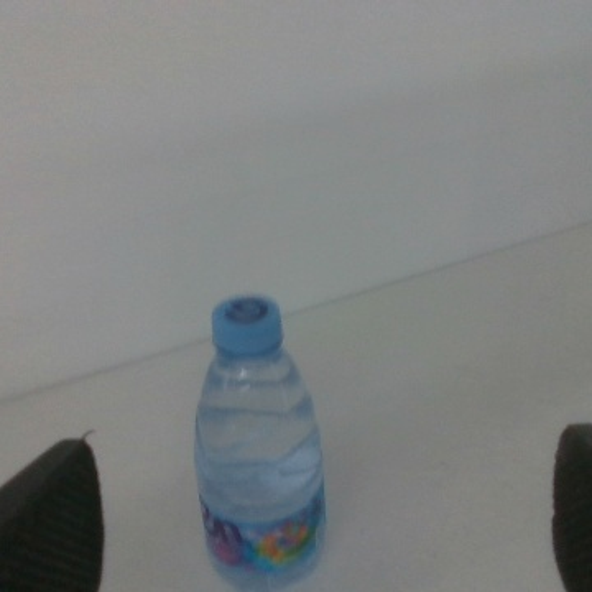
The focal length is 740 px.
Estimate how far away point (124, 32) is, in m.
0.476
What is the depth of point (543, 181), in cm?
70.3
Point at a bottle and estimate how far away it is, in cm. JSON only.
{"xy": [257, 451], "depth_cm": 34.7}
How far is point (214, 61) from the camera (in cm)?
51.2
